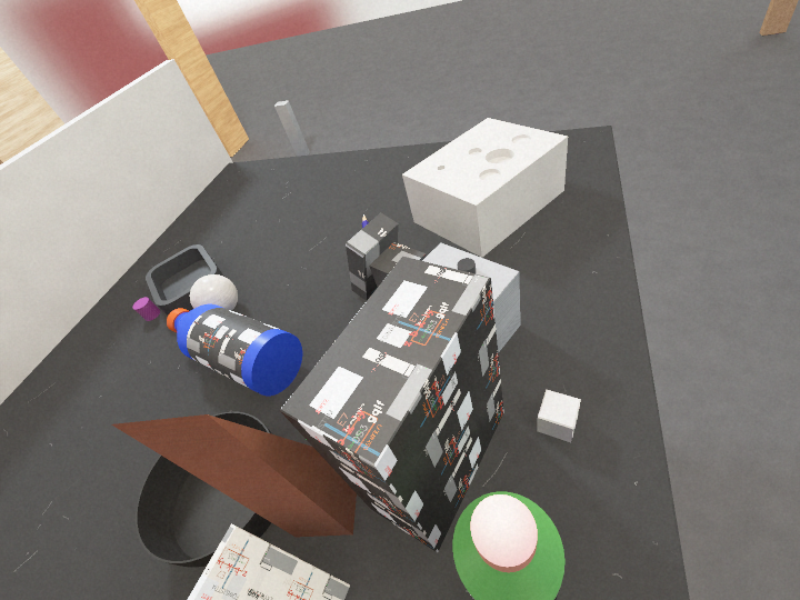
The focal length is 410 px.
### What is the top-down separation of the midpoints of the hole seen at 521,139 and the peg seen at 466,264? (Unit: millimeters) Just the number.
245

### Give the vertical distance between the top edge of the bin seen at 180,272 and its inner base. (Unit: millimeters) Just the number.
24

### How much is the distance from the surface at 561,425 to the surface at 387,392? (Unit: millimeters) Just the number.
182

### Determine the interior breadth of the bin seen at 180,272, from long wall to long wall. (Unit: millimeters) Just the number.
74

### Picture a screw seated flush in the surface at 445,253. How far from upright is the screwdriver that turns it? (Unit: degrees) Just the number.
0

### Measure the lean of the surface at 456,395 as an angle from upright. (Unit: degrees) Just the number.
0

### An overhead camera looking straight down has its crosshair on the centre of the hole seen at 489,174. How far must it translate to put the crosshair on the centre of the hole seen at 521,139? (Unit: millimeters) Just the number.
84

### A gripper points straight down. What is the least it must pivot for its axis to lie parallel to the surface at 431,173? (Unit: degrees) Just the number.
89

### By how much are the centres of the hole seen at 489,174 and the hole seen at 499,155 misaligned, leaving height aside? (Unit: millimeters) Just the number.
42

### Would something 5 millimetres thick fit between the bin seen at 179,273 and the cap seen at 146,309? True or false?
True

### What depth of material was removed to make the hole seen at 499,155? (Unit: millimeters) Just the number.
11

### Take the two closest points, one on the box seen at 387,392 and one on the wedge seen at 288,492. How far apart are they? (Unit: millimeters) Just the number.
13

